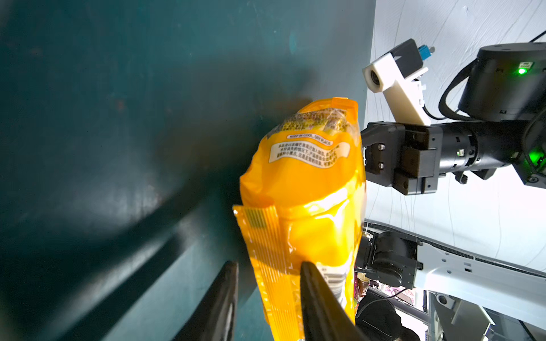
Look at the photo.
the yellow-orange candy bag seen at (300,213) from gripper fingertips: 4 centimeters
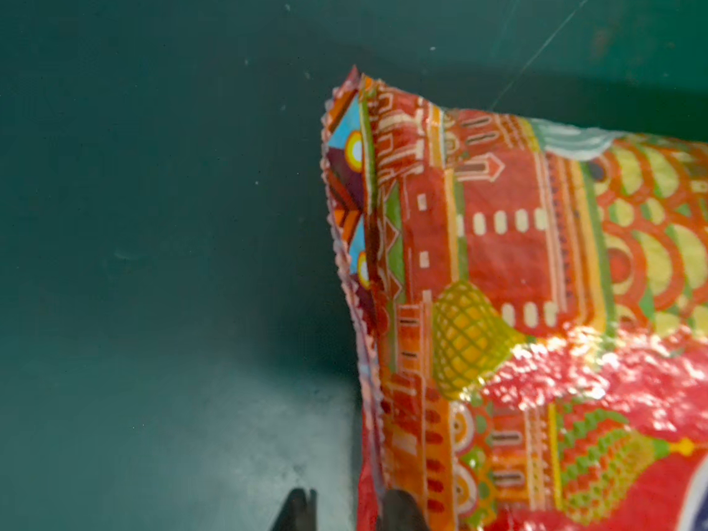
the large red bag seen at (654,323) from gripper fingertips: 8 centimeters
